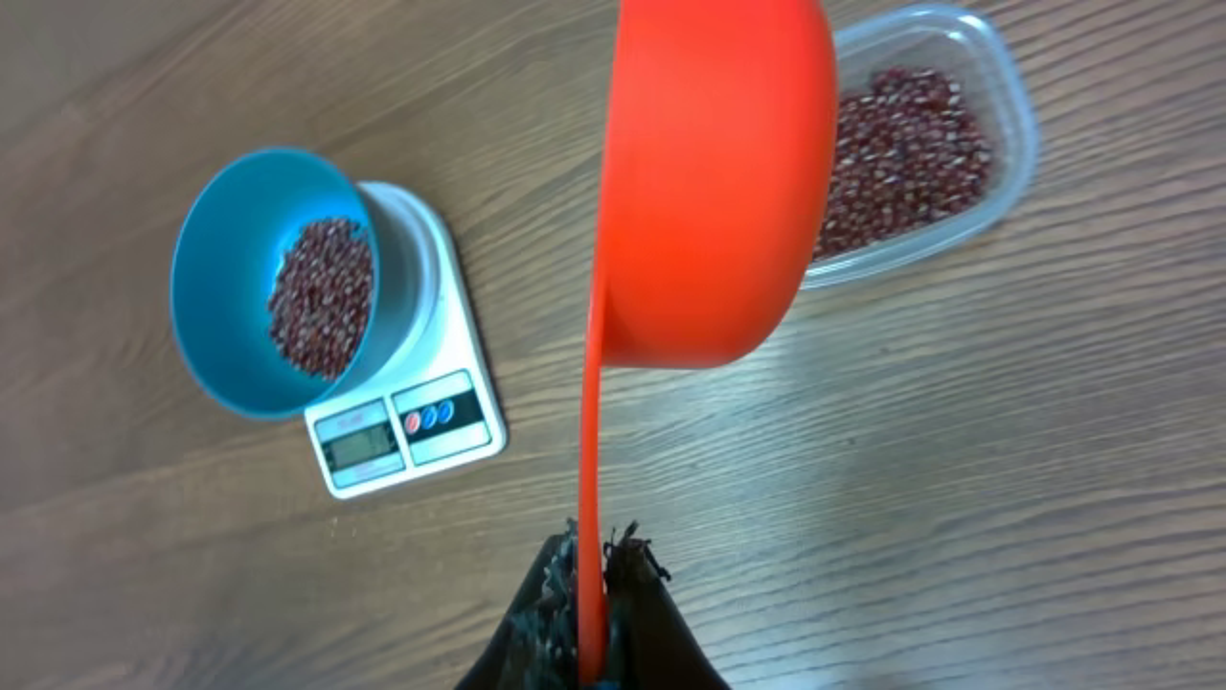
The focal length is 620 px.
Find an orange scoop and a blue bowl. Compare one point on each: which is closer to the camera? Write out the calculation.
Orange scoop: pixel (721, 92), depth ≈ 8.5 cm
Blue bowl: pixel (278, 190), depth ≈ 42.2 cm
Comparison: 8.5 < 42.2
Closer to the camera: orange scoop
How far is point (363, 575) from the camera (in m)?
0.477
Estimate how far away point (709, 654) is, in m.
0.394
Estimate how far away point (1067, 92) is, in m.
0.343
